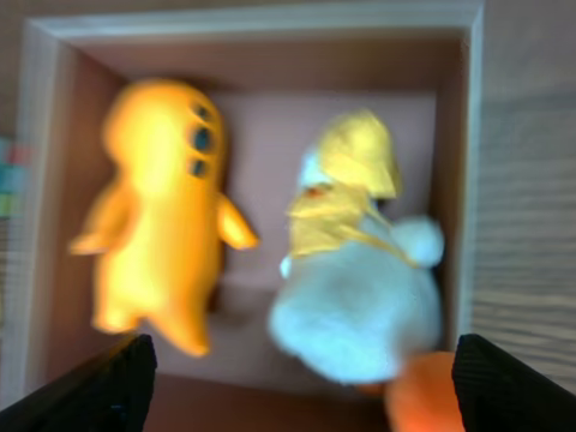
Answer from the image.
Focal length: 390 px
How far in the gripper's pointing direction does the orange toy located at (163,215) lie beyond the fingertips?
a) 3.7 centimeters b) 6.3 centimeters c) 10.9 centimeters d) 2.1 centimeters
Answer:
c) 10.9 centimeters
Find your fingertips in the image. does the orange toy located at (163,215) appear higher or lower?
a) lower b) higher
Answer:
b) higher
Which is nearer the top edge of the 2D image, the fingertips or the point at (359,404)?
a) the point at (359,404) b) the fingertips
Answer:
b) the fingertips
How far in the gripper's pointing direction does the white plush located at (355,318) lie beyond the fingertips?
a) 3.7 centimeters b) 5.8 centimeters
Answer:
b) 5.8 centimeters
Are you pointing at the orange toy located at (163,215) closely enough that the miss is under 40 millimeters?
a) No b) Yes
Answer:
a) No
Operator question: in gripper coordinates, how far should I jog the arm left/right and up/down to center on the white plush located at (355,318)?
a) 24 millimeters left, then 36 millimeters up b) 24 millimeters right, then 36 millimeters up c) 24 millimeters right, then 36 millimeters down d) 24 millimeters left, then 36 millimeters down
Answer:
c) 24 millimeters right, then 36 millimeters down
